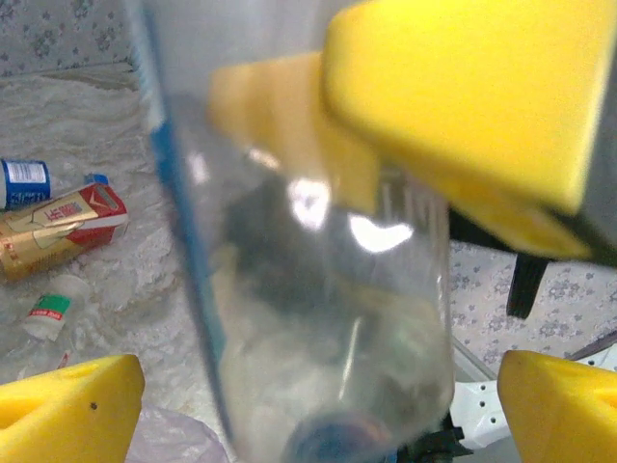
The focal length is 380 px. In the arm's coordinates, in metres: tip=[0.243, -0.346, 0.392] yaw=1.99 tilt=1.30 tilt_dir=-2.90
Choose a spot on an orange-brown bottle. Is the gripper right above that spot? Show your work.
Orange-brown bottle: pixel (58, 227)
Where the gripper would land: (318, 374)
Error right in the picture ≈ -0.137 m
Error up in the picture ≈ 0.246 m
Picture right, in the arm's axes = (cos(yaw), sin(yaw)) = (cos(1.99), sin(1.99)) = (-0.407, 0.913)
Picture up, in the arm's axes = (-sin(yaw), cos(yaw)) = (-0.913, -0.407)
Move = error right * picture right + error up * picture up = -0.137 * (-0.407, 0.913) + 0.246 * (-0.913, -0.407) = (-0.169, -0.225) m
New position = tip + move = (0.243, -0.346) + (-0.169, -0.225) = (0.074, -0.571) m
Length of the move = sqrt((-0.169)^2 + (-0.225)^2) = 0.281 m
Lined up (within 0.02 m)? 0.281 >= 0.02, so no
